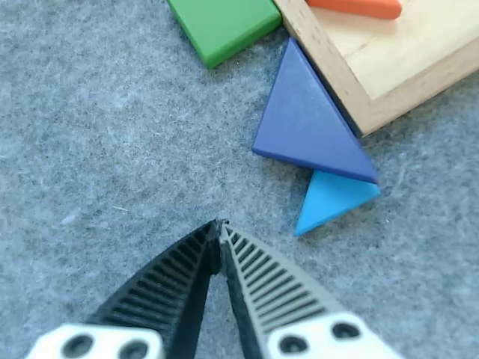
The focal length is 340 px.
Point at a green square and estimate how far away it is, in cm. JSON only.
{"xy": [225, 22], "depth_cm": 13.4}
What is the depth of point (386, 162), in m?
0.129
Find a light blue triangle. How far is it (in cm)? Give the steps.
Location: (329, 197)
Endpoints: (316, 170), (338, 214)
Apparent span = sqrt((338 - 316)**2 + (214 - 170)**2) = 49 px
Real span ~ 1.8 cm
Depth = focal length * real span / apparent span = 340 * 1.8 / 49 = 12.5 cm
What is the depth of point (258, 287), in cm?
9.1
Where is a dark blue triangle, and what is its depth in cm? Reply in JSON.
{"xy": [307, 123], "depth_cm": 12.1}
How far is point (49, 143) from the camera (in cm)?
15.2
